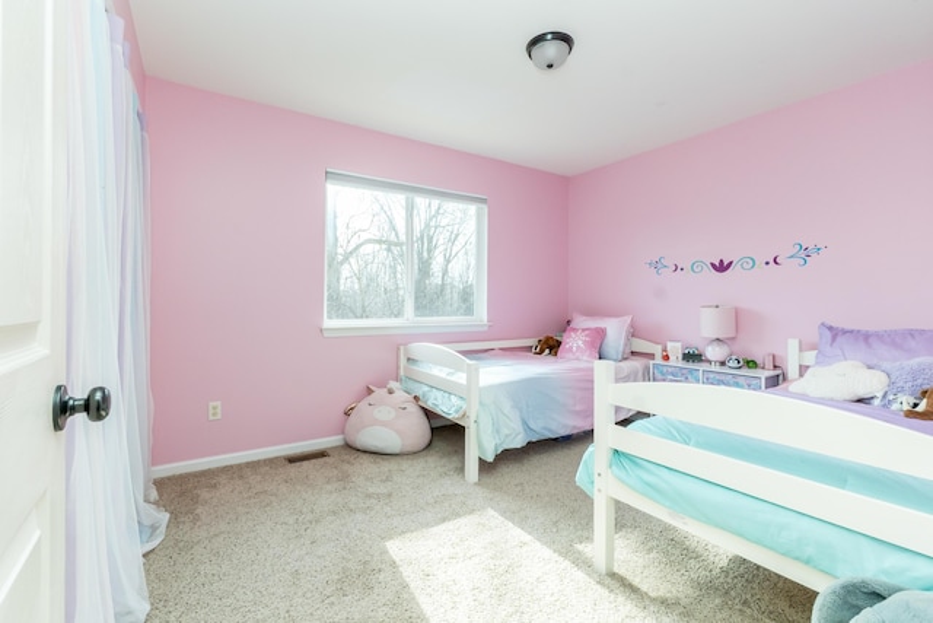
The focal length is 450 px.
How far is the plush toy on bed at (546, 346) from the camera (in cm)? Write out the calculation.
Edge pixels: (532, 346), (559, 346)
Physical span ~ 24.8 cm
Span in pixels = 559 - 532 = 27 px
Depth = focal length * physical span / span in pixels = 450 * 24.8 / 27 = 413.3 cm
